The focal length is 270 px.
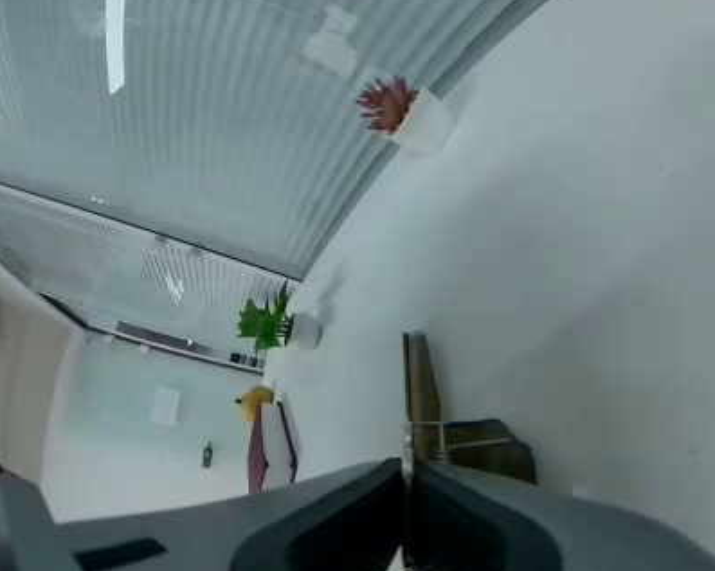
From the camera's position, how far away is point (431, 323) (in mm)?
192

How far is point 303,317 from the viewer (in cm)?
43.8

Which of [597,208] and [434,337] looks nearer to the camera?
[597,208]

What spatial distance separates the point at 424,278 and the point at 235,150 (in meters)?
0.42

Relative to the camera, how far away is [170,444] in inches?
74.80

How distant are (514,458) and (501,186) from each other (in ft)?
0.56

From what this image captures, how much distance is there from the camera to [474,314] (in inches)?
6.10

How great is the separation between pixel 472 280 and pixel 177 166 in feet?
1.87

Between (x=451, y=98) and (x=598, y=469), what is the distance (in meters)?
0.39

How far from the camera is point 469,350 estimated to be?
14.9 cm

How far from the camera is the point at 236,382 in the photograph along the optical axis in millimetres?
2411

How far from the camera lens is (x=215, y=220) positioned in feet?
2.00

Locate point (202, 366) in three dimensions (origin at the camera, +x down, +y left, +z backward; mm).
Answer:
(708, 1472, -2360)

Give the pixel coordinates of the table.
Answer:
[688,236]

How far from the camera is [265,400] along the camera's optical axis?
2.188 ft

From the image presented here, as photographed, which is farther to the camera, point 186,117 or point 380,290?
point 186,117

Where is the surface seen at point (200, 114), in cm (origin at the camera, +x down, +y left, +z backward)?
(-27.5, 25.1, -38.8)

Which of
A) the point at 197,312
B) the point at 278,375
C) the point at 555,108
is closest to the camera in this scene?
the point at 555,108
